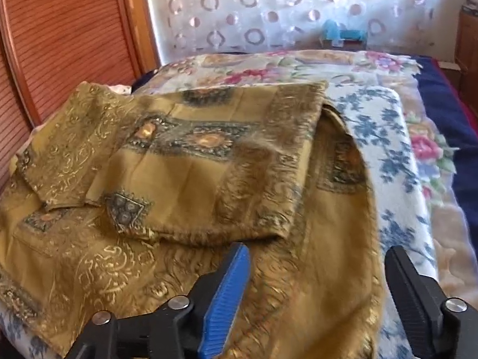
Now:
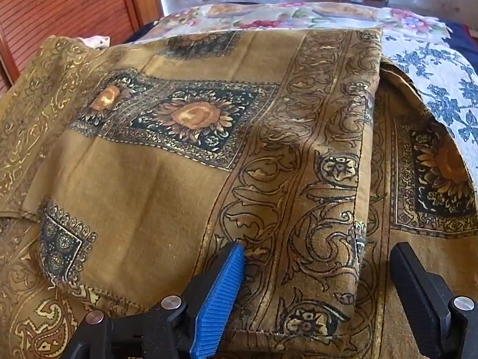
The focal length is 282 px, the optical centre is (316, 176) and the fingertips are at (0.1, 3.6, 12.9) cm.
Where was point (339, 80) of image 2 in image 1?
[294, 117]
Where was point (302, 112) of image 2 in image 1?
[271, 136]
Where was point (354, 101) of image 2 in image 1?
[300, 128]
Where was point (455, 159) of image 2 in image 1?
[359, 154]
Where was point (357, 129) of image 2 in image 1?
[300, 142]
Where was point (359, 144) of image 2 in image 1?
[300, 149]
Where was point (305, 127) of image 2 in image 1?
[272, 142]
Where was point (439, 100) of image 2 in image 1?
[362, 124]
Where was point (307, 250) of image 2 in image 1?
[271, 190]
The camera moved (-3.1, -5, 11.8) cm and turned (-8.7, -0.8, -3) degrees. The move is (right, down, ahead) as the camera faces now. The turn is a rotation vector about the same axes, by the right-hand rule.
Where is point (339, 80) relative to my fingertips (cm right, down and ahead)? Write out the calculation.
Match in image 1: (294, 117)
Lens distortion: small
Without the rotation = (294, 117) rotated by (8.7, 0.8, 3) degrees = (301, 70)
Shift in x = 301 - 339 = -38 px
Pixels from centre = 301 - 316 = -15 px
Depth = (focal length * move right - pixels from centre * move ahead) / shift = (282 * (-3.1) - (-15) * 11.8) / (-38) = (-874.2 - (-177)) / (-38) = -697.2 / (-38) = 18.3 cm
Right of the camera ~ 1.6 cm
Down from the camera ~ -6.4 cm
From the fingertips = (right, down, depth) - fingertips = (1.6, -6.4, 18.3) - (0.1, 3.6, 12.9) = (1.5, -10.0, 5.4) cm
Would the fingertips close on that exact spot? no
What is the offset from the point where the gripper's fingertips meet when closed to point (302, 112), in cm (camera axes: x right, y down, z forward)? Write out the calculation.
Match in image 1: (271, 136)
Lens distortion: small
Without the rotation = (271, 136) rotated by (8.7, 0.8, 3) degrees = (277, 89)
Shift in x = 277 - 302 = -25 px
Pixels from centre = 277 - 316 = -39 px
Depth = (focal length * move right - pixels from centre * move ahead) / shift = (282 * (-3.1) - (-39) * 11.8) / (-25) = (-874.2 - (-460.2)) / (-25) = -414 / (-25) = 16.6 cm
Right of the camera = (x - centre x) * depth / focal length = (302 - 316) * 16.6 / 282 = -0.8 cm
Down from the camera = (y - centre y) * depth / focal length = (112 - 176) * 16.6 / 282 = -3.8 cm
From the fingertips = (right, down, depth) - fingertips = (-0.8, -3.8, 16.6) - (0.1, 3.6, 12.9) = (-0.9, -7.4, 3.7) cm
Would the fingertips close on that exact spot? no
